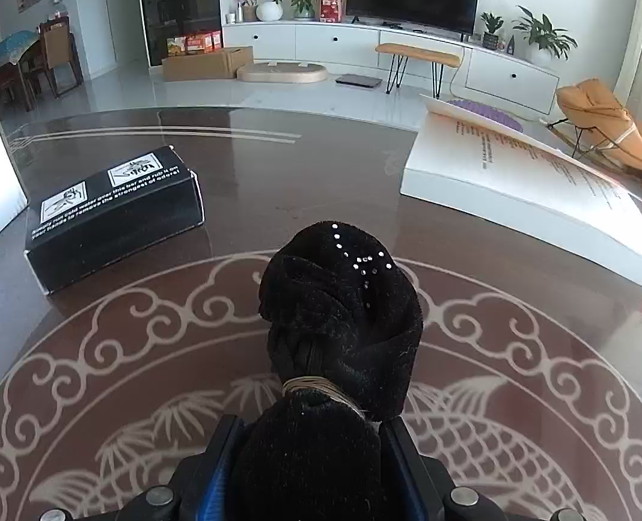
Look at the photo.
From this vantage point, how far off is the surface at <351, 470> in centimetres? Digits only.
7.7
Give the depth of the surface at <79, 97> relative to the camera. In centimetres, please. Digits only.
275.1
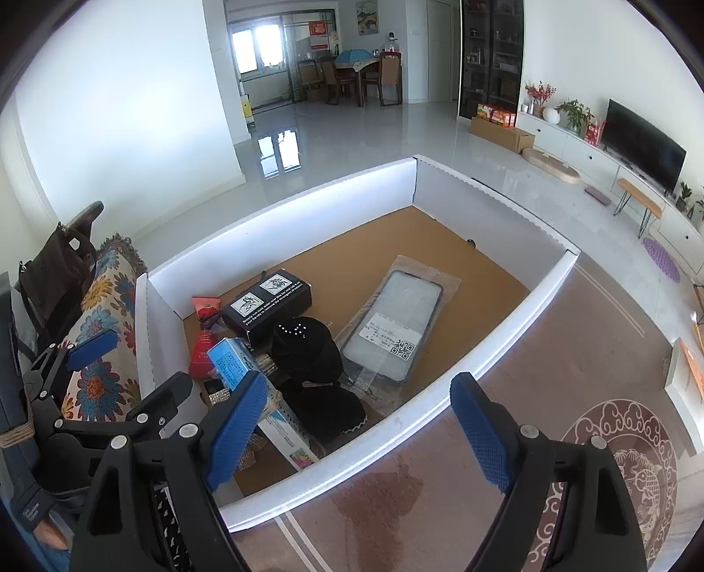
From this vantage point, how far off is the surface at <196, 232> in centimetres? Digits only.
143.1
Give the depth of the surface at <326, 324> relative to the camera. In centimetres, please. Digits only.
32.9
